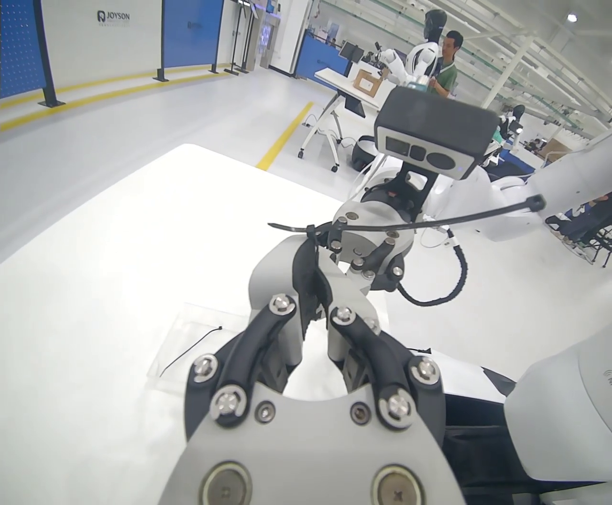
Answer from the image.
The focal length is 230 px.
1. For my depth test, please say which of the spot at pixel x=533, y=296 and the spot at pixel x=524, y=345 is the farther object.
the spot at pixel x=533, y=296
2. Camera-to-spot at pixel x=111, y=215 range? No need to be exact. Write numbers in words.
thirty-eight centimetres
3. Tell me how far into the scene the spot at pixel x=474, y=261 sits, measured from the camera. No need to be exact. Write numbers in words.
two hundred four centimetres
4. Work out how far the spot at pixel x=533, y=296 is from the spot at pixel x=524, y=345. No need to be exact. Write numbers in words.
seventy-three centimetres
5. Distance, the spot at pixel x=418, y=135 to the spot at pixel x=102, y=212? No need to be exact. Write numbers in words.
forty-nine centimetres
6. Can you tell me which is farther away, the spot at pixel x=270, y=194 or the spot at pixel x=418, y=135?
the spot at pixel x=270, y=194
7. I'd like the distance from the camera to the spot at pixel x=102, y=212. No need to be exact. Write numbers in words.
thirty-eight centimetres
